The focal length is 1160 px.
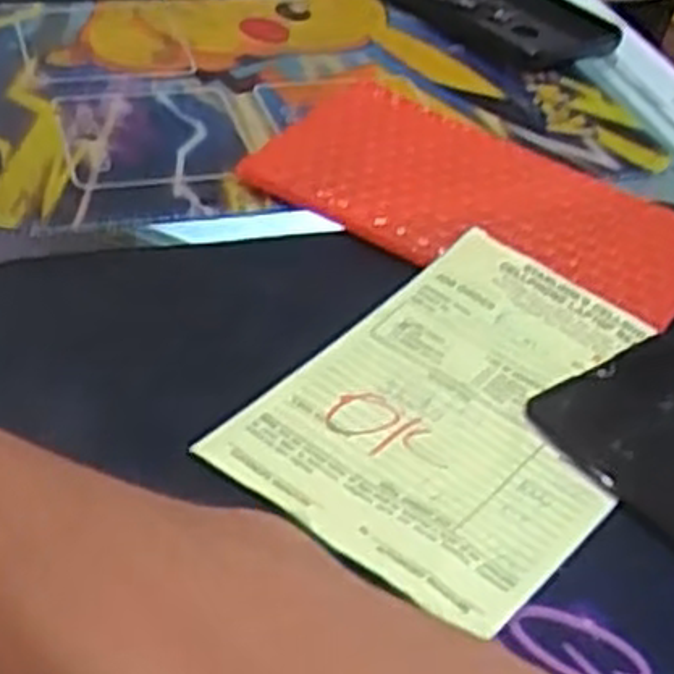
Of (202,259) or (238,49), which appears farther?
(238,49)

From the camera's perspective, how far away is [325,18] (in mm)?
604

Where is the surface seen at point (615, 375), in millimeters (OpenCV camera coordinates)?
(94, 13, 399)

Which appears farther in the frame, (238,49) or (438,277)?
(238,49)

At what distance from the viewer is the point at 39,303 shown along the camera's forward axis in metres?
0.409

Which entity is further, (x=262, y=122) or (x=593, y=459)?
(x=262, y=122)

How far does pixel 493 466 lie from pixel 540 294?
84mm

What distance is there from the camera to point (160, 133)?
1.614 ft

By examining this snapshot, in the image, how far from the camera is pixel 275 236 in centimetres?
45.1

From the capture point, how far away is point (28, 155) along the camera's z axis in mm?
461

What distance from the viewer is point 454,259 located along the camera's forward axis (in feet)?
1.410

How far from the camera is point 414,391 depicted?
1.249 feet

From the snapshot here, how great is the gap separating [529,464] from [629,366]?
0.065 meters

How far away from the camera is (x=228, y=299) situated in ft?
1.389

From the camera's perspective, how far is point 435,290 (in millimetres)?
418

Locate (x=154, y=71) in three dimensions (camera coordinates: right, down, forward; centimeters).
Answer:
(-8.5, -12.3, 53.3)

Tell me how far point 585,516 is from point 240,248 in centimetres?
17.0

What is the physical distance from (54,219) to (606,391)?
215 millimetres

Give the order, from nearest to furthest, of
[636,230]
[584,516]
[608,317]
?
1. [584,516]
2. [608,317]
3. [636,230]

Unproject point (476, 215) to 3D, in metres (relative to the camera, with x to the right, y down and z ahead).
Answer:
(0.054, -0.047, 0.454)

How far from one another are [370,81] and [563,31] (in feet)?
0.444

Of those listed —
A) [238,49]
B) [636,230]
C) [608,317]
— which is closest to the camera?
[608,317]

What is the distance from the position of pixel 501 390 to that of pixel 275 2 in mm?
305
